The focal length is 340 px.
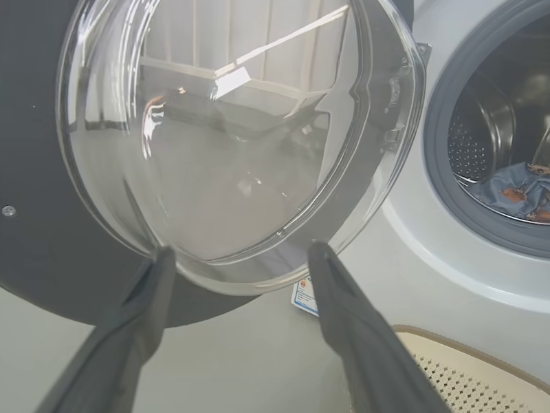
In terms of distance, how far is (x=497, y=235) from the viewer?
0.464 m

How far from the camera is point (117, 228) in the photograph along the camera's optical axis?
0.231m

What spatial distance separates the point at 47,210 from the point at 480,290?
53.9cm

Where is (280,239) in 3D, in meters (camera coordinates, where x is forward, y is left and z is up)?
(0.348, -0.006, -0.035)

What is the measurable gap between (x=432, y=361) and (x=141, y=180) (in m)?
0.524

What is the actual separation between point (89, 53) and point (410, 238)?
47.7 centimetres

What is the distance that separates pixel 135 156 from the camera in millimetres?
208

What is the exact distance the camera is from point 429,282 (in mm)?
521

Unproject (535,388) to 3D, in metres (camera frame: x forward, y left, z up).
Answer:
(0.471, -0.358, -0.250)

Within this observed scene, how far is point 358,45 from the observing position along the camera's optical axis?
278 millimetres

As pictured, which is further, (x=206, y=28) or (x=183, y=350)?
(x=183, y=350)

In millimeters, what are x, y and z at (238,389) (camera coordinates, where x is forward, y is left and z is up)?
(550, 59, -300)

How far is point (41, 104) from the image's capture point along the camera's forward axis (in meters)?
0.173

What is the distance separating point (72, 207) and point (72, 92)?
7.5 cm

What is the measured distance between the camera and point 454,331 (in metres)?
0.537

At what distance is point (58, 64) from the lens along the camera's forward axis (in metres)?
0.170

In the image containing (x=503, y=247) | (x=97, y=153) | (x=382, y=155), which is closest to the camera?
(x=97, y=153)

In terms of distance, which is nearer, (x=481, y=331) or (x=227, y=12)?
(x=227, y=12)

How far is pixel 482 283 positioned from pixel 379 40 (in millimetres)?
401

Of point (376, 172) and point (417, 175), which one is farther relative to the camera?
point (417, 175)

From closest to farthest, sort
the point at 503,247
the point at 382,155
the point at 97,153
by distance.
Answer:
the point at 97,153 → the point at 382,155 → the point at 503,247

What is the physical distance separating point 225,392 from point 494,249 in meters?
0.456

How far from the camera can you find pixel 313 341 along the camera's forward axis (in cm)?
65.2
